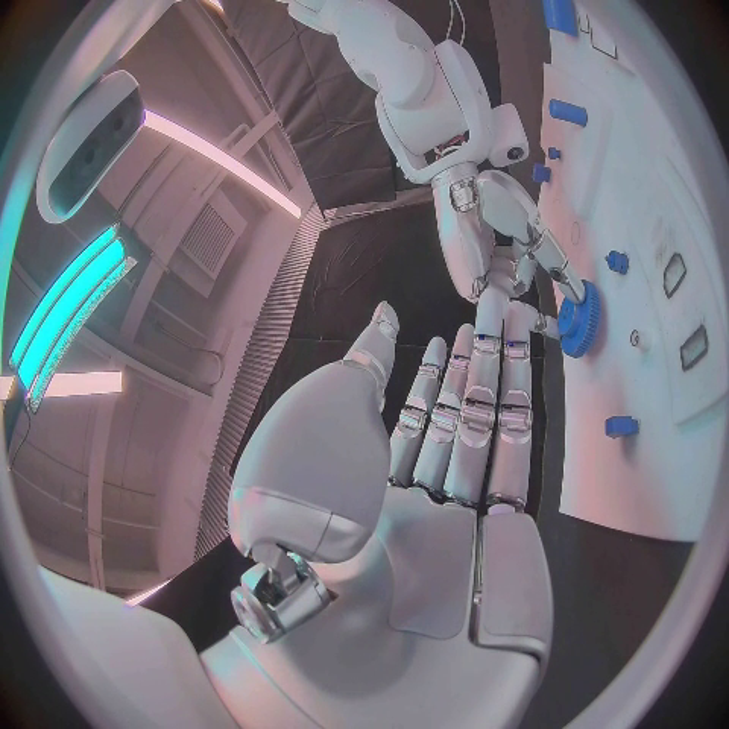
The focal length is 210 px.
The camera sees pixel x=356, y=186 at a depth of 1.09 m.
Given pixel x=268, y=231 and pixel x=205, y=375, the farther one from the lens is pixel x=268, y=231.
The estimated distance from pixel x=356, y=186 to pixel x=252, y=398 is 1.30 m.
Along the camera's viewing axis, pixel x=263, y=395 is 1.16 m out.
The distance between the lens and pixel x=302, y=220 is 1.66 m.
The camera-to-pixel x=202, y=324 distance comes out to 1.55 m.
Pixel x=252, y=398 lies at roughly 1.29 m from the camera.
